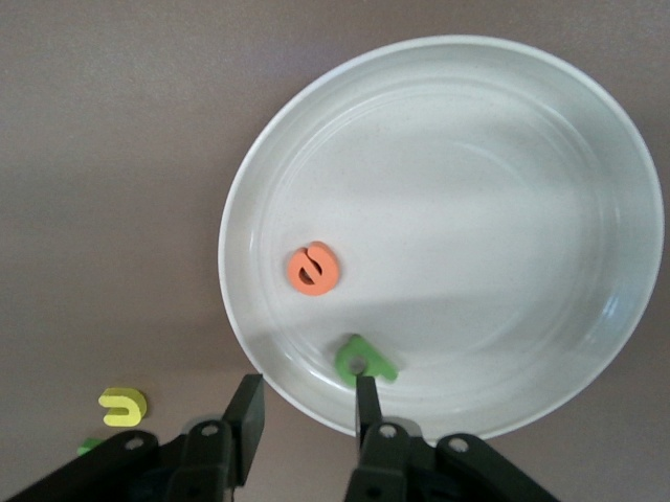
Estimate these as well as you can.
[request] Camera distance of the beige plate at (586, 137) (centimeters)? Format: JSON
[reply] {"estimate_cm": 17.0}
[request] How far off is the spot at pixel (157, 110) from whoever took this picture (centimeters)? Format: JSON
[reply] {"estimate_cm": 18.7}
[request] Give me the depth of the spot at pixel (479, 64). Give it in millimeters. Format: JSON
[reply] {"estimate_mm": 160}
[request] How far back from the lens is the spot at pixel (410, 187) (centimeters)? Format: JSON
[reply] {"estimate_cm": 19.2}
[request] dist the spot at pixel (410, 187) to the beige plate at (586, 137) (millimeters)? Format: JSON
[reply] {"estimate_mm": 76}
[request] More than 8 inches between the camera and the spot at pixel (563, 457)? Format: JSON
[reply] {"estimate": true}
